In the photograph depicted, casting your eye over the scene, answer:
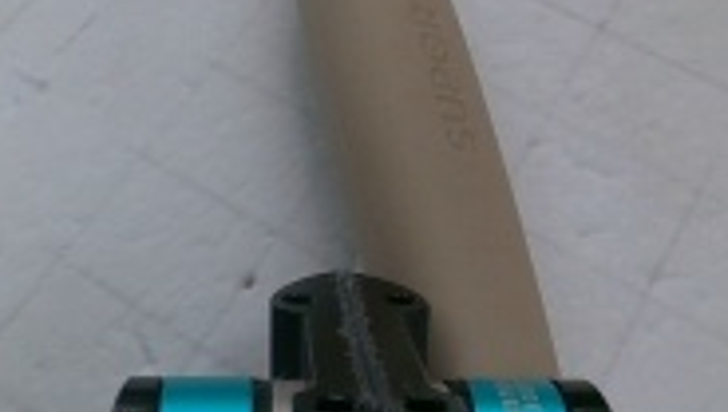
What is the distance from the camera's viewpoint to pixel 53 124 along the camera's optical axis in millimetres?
127

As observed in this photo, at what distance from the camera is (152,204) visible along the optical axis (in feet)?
0.400

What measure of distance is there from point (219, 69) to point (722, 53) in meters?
0.079

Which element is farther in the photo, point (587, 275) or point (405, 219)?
point (587, 275)

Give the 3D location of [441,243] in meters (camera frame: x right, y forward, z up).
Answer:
(0.008, 0.092, -0.004)

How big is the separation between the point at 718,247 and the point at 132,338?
8.3 cm

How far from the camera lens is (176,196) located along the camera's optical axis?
12.3 cm

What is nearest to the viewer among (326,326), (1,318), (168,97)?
(326,326)

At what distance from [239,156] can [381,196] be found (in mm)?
39

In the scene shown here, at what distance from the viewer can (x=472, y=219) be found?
9.4cm

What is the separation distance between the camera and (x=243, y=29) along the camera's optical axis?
0.139 metres

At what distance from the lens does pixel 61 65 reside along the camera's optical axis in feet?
0.433

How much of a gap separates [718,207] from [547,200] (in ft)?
0.080

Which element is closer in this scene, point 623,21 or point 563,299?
point 563,299

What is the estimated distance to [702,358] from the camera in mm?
119

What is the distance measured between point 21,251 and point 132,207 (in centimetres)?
1.7

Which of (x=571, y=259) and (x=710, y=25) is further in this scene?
(x=710, y=25)

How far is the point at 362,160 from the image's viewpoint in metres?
0.098

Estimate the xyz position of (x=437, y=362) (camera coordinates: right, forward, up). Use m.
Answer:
(0.008, 0.091, -0.017)

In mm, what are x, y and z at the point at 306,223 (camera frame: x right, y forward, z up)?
(-8, 123, -3)

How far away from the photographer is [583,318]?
12.0 cm

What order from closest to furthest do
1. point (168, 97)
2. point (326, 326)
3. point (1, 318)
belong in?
point (326, 326) → point (1, 318) → point (168, 97)

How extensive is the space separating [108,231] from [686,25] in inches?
3.80
